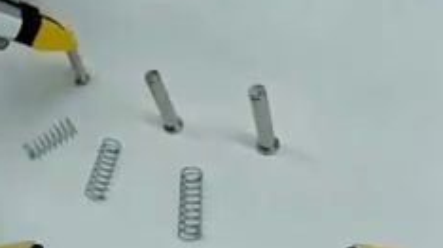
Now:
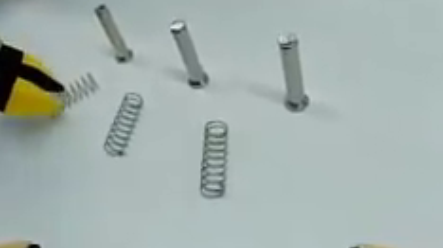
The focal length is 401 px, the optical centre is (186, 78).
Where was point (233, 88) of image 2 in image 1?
[207, 133]
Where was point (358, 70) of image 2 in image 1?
[327, 112]
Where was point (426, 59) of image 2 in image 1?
[394, 98]
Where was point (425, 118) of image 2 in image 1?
[392, 157]
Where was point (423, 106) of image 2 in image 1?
[390, 146]
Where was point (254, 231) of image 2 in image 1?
out of view
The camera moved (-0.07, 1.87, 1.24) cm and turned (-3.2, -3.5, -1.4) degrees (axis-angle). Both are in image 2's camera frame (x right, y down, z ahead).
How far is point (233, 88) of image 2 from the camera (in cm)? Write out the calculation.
Match in image 1: (207, 133)
Lens distortion: small
Corrected for the turn = (207, 133) rotated by (3.2, 3.5, 1.4) degrees = (230, 111)
Shift in y = 111 - 88 = 23 px
Pixels from centre = 111 - 78 = 33 px
Depth = (focal length × move down - pixels from centre × move ahead) / shift = (401 × 1.87 - 33 × 1.24) / 23 = (749.87 - 40.92) / 23 = 708.95 / 23 = 30.8 cm
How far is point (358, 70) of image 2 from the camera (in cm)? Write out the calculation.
Match in image 1: (327, 112)
Lens distortion: too large to triangulate
Depth by eye ≈ 28.0 cm
